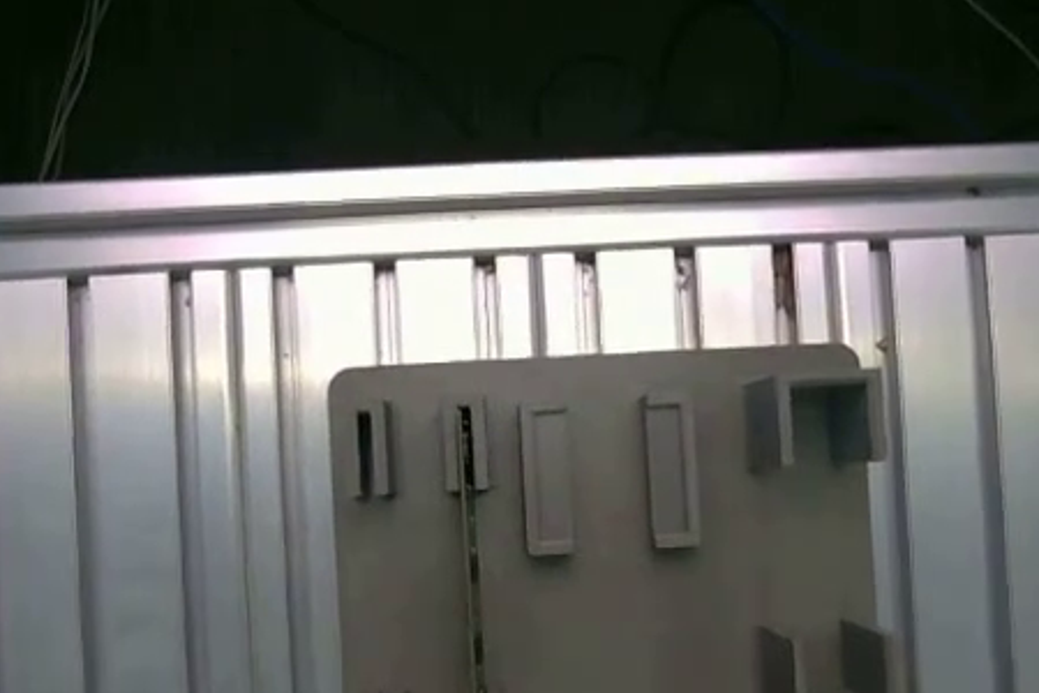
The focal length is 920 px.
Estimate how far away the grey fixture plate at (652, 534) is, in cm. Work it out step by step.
Real size ~ 20.5 cm
Edges: (344, 650), (874, 620)
Size in the image = sqrt((874 - 344)**2 + (650 - 620)**2) = 531 px
Distance = focal length * real size / size in the image = 920 * 20.5 / 531 = 35.5 cm
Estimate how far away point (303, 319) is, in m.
0.359
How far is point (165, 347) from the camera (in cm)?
35.6
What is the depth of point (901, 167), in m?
0.368
